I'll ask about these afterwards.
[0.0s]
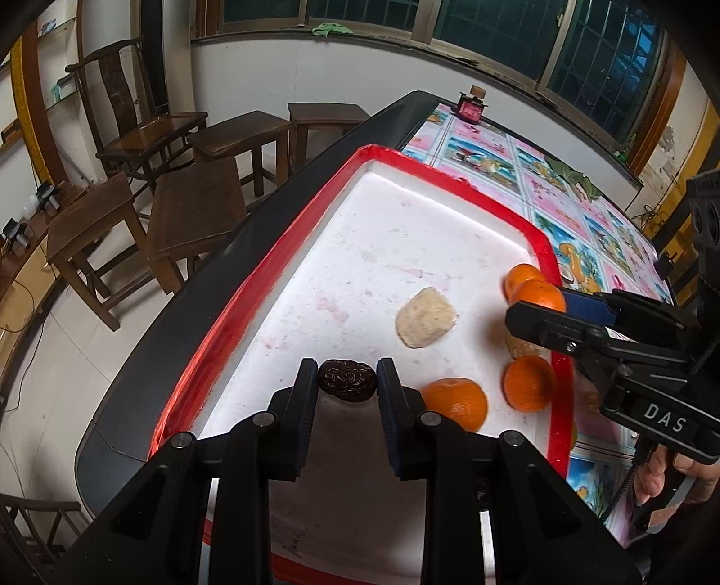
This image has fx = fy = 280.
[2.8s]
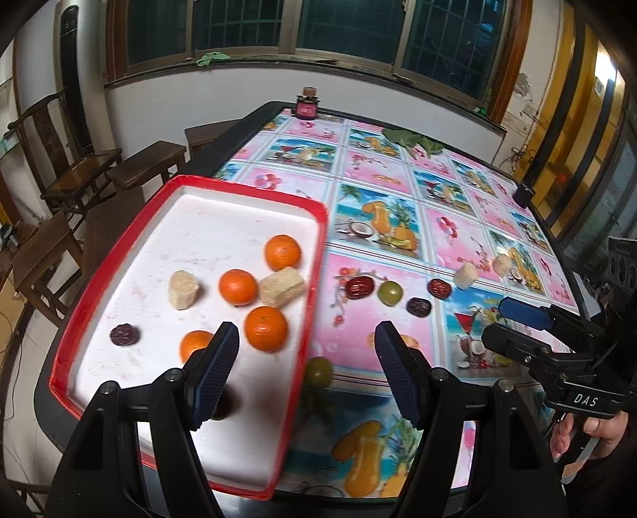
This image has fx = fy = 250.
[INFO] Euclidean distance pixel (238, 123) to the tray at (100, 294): 50.9 cm
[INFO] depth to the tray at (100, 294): 17.6 cm
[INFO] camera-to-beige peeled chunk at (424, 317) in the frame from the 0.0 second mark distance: 14.2 cm
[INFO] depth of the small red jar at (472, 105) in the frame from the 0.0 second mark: 44.8 cm
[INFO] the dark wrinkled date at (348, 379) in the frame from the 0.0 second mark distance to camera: 11.5 cm
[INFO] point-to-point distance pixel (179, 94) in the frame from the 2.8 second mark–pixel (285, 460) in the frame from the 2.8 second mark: 176.8 cm
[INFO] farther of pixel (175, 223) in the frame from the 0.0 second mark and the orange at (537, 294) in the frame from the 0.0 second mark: pixel (175, 223) in the frame from the 0.0 second mark
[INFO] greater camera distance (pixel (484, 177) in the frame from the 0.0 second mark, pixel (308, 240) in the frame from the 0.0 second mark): pixel (484, 177) in the frame from the 0.0 second mark
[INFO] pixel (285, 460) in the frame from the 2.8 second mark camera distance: 13.9 cm
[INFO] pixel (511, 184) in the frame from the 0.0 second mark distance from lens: 33.3 cm
